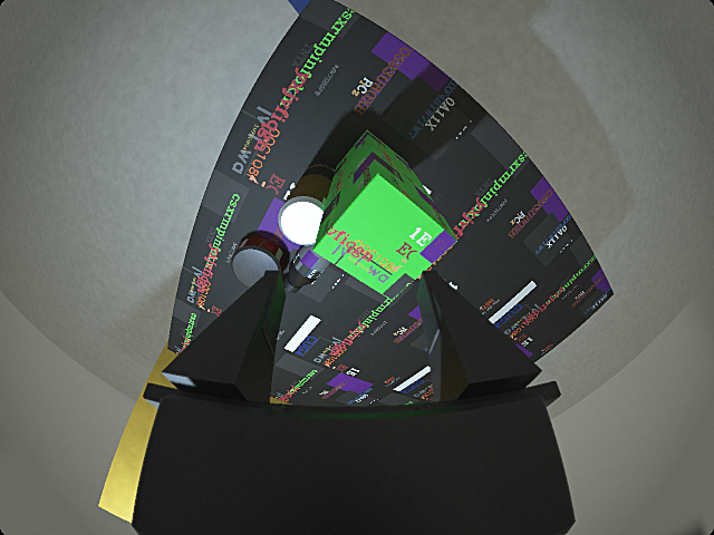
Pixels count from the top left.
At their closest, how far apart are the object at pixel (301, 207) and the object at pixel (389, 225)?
0.4 cm.
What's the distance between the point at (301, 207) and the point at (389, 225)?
11.2 cm.
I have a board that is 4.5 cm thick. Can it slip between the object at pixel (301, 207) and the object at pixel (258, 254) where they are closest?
Yep.
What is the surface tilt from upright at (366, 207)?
90°.
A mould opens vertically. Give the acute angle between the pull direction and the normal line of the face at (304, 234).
0°.
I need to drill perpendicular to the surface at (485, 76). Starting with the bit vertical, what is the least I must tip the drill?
0°.
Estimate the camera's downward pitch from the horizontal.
55°.
